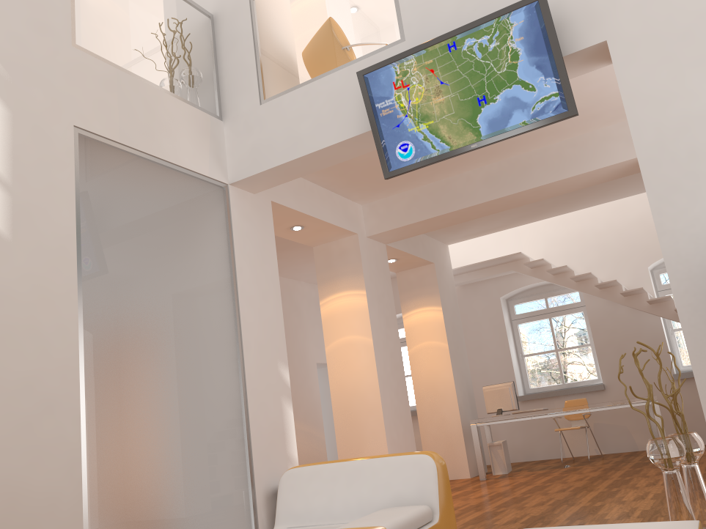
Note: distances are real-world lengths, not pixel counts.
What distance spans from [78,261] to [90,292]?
0.21 meters

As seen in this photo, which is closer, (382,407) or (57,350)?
(57,350)

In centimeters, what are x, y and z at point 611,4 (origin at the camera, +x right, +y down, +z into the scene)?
(165, -166, 418)

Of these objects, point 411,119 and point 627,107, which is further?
point 411,119

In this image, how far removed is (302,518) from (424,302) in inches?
246

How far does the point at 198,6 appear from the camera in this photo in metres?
5.86

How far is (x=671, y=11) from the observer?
3981 millimetres

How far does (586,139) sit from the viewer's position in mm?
6568

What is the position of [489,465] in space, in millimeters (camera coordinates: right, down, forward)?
(2171, 3205, 10388)

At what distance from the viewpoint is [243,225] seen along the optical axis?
5664 millimetres

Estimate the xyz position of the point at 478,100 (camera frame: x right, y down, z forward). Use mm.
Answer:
(846, -1106, 4394)

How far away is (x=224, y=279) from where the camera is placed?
5.30m

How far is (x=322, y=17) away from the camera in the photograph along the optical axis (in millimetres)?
5391

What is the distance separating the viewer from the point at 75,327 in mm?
3940

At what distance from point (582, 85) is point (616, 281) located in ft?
13.7

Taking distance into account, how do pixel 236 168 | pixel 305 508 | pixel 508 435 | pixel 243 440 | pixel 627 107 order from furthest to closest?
pixel 508 435
pixel 236 168
pixel 243 440
pixel 627 107
pixel 305 508

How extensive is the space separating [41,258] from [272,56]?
2749 mm

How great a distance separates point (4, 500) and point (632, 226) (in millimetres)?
9157

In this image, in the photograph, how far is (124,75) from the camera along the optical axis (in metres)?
4.82

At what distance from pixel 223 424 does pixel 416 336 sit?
4.89 meters

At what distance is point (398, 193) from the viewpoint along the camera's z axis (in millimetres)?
7549

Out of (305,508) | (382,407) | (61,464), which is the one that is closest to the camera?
(305,508)

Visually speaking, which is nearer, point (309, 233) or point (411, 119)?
point (411, 119)
